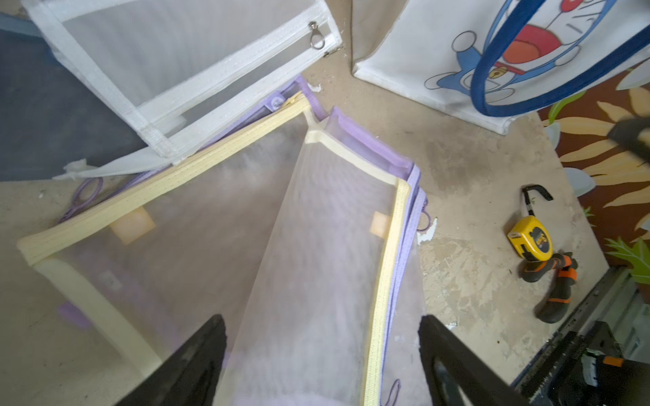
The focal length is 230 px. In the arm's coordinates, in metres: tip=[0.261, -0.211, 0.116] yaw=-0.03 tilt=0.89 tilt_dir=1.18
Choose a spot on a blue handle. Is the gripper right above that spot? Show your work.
Blue handle: at (506, 34)
Where the gripper would land: (273, 309)
Offset right in the picture ≈ 0.167 m
Offset up in the picture ≈ 0.214 m
Picture right, in the arm's axes = (cos(yaw), sin(yaw)) = (cos(-0.03), sin(-0.03)) = (1.000, -0.030)
Picture up, in the arm's axes = (-sin(yaw), cos(yaw)) = (0.030, 1.000)
Move = offset right · picture right + offset up · picture up = 0.167 · (1.000, -0.030) + 0.214 · (0.030, 1.000) = (0.173, 0.209) m
New position = tip + move = (0.261, -0.211) + (0.173, 0.209) = (0.434, -0.002) m
Length of the move = √(0.173² + 0.209²) = 0.271 m
Lined up (within 0.02 m)? 0.271 ≥ 0.02, so no
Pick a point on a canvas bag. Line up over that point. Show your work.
Canvas bag: at (420, 43)
Where the gripper would land: (273, 309)
Offset right in the picture ≈ 0.132 m
Offset up in the picture ≈ 0.258 m
Picture right, in the arm's axes = (cos(yaw), sin(yaw)) = (cos(-0.03), sin(-0.03)) = (1.000, -0.030)
Picture up, in the arm's axes = (-sin(yaw), cos(yaw)) = (0.030, 1.000)
Move = offset right · picture right + offset up · picture up = 0.132 · (1.000, -0.030) + 0.258 · (0.030, 1.000) = (0.140, 0.254) m
New position = tip + move = (0.261, -0.211) + (0.140, 0.254) = (0.401, 0.043) m
Length of the move = √(0.140² + 0.254²) = 0.290 m
Lined up already (within 0.02 m)? 0.290 ≥ 0.02, so no
